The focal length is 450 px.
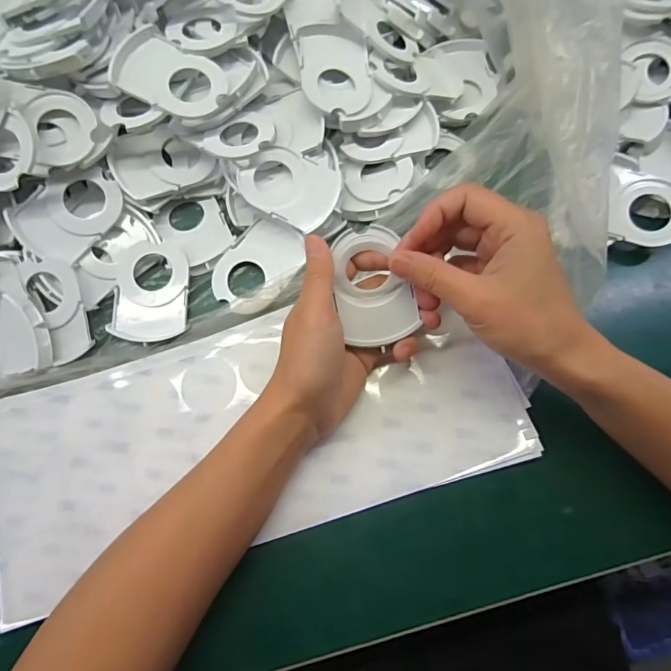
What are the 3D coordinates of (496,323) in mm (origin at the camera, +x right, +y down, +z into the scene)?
(89, -7, 248)

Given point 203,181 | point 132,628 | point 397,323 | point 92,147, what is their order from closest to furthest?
point 132,628, point 397,323, point 92,147, point 203,181

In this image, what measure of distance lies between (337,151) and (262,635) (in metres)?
0.35

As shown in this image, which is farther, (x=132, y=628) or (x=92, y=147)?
(x=92, y=147)

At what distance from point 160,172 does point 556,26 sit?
29.8 centimetres

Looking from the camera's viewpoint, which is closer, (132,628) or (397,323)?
(132,628)

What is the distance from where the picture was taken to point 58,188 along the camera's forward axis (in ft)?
1.10

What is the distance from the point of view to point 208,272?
0.35 meters

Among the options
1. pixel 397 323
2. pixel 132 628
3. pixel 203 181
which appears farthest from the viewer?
pixel 203 181

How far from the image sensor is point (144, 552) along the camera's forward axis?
9.60 inches

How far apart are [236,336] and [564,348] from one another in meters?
0.22

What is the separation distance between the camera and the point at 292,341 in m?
0.27

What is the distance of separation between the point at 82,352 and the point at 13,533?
0.12 meters

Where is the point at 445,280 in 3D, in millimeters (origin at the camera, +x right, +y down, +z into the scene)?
(63, -31, 258)

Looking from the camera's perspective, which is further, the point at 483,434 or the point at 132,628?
the point at 483,434

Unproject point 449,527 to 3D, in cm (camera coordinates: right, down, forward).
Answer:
(7.4, 12.5, 29.2)

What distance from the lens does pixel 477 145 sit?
0.35 meters

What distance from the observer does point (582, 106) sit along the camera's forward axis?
292 mm

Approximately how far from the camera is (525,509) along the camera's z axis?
296mm

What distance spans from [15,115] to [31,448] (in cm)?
22.6

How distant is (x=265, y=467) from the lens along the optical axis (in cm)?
26.9

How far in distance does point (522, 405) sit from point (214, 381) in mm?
218

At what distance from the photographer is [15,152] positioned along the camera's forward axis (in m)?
0.31
